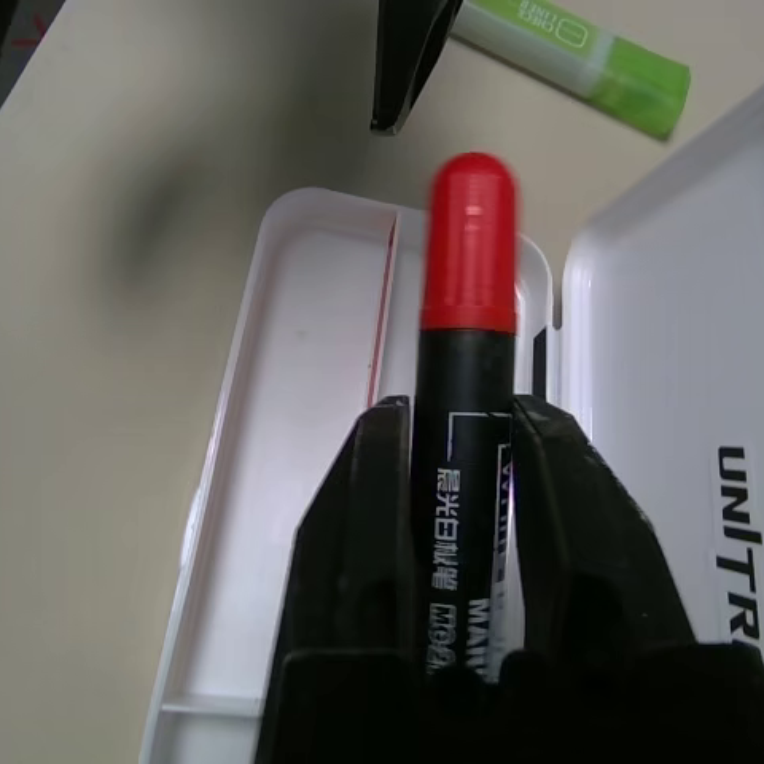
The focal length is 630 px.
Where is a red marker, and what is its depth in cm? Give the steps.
Location: (470, 239)
Edge pixels: (453, 664), (472, 155)
Apparent size = √((472 − 453)² + (664 − 155)²) = 509 px
Actual size ≈ 9.1 cm
Distance from the camera = focal length × actual size / apparent size = 630 × 9.1 / 509 = 11.3 cm
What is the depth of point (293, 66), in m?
0.207
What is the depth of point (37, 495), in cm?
14.8
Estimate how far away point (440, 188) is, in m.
0.119
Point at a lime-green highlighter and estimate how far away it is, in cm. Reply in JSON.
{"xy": [569, 56], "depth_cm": 22.5}
